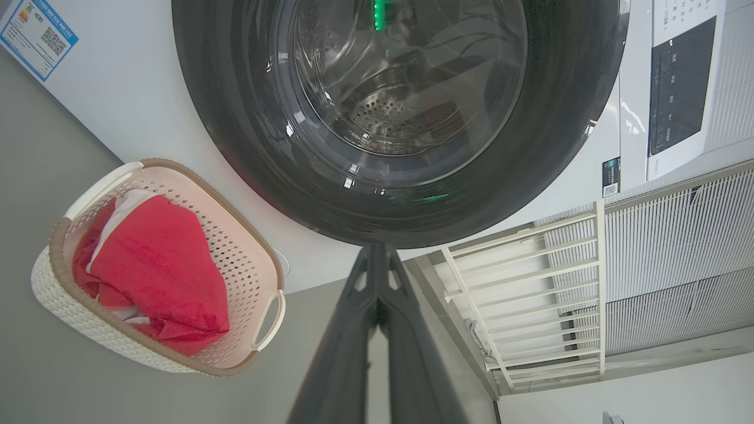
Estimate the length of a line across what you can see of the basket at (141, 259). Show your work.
Actual size ≈ 29.3 cm
Edge pixels: (75, 202), (255, 356)
Apparent size = √((255 − 75)² + (356 − 202)²) = 237 px
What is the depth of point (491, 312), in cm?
218.6
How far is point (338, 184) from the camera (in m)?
0.44
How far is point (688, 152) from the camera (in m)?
0.40
